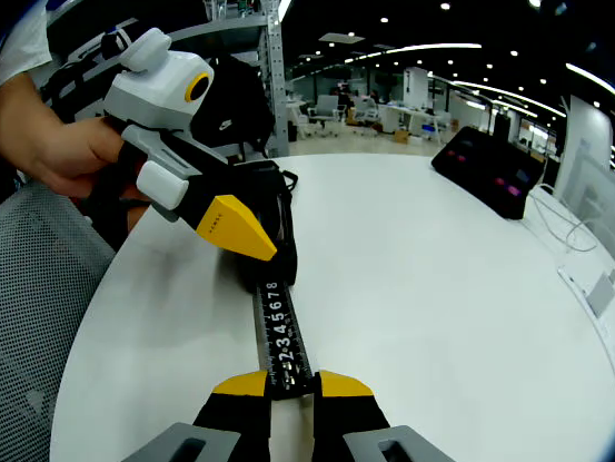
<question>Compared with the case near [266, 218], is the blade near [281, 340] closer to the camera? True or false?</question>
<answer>true</answer>
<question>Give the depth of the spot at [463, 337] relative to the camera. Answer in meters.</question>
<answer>I'd estimate 0.142 meters.</answer>
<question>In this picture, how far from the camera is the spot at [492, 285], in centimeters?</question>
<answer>It's 18.5 centimeters away.</answer>
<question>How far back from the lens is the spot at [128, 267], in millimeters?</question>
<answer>Somewhere near 216 millimeters.</answer>
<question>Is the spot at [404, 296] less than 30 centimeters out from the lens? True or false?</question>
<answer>true</answer>
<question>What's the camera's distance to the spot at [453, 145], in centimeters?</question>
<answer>Looks like 42.8 centimeters.</answer>
